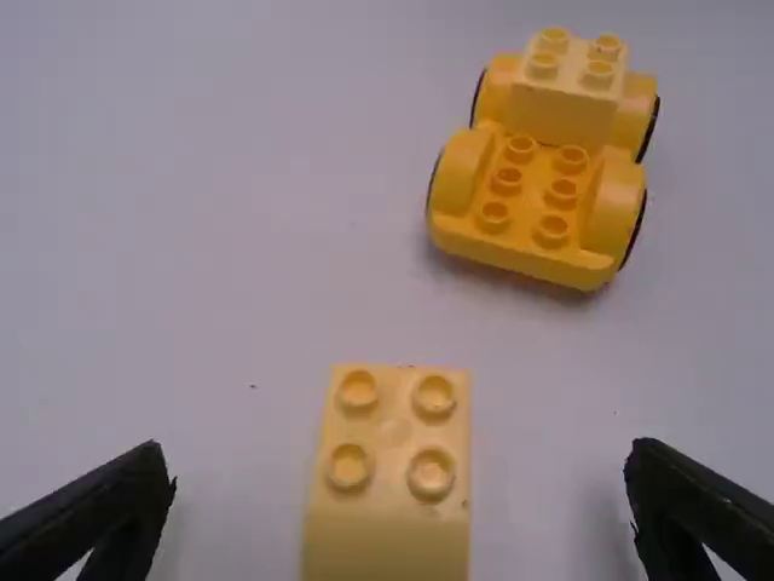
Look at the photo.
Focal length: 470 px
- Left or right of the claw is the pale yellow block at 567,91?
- Right, that's it.
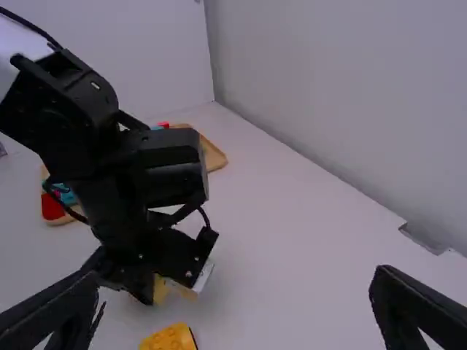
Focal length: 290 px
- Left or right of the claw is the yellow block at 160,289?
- Left, that's it.
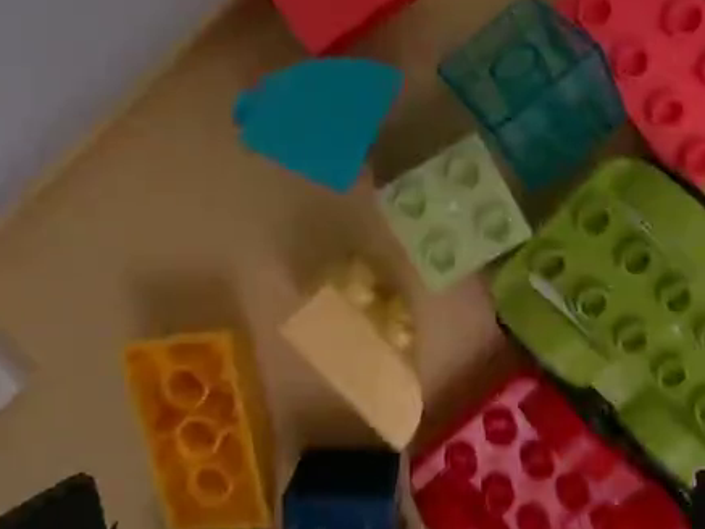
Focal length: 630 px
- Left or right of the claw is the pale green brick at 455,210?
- Right, that's it.
